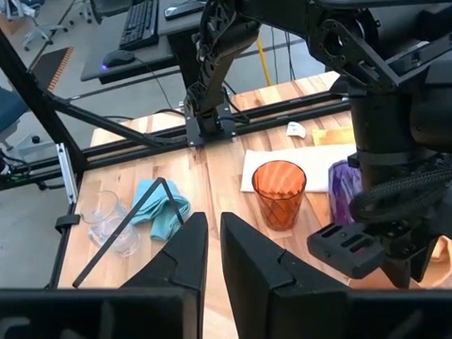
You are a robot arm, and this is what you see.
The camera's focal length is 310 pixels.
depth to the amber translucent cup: 53 centimeters
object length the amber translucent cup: 12 centimeters
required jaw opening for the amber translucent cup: 8 centimeters
